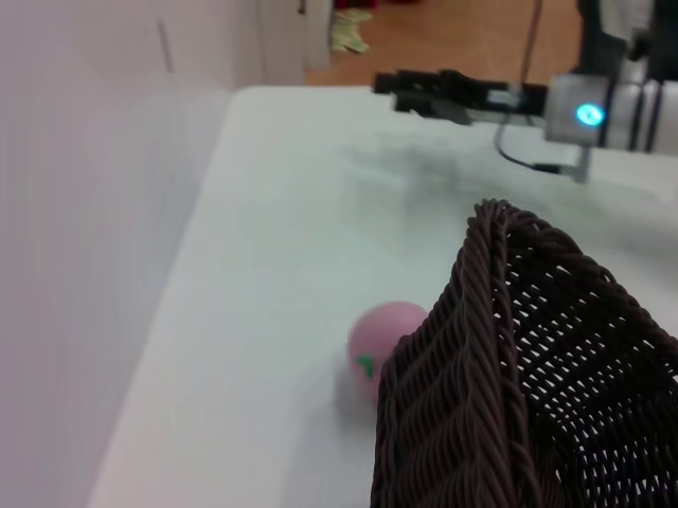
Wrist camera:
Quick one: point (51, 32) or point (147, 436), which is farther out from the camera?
Point (147, 436).

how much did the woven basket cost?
Can't tell from the photo.

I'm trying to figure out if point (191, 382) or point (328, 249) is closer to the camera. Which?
Point (191, 382).

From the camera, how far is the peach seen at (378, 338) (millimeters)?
397mm.

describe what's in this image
A dark brown woven basket partly blocks a pink round object with a green mark on a white tabletop, with a robot arm showing a glowing blue light in the blurry background.

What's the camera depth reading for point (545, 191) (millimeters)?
611mm.

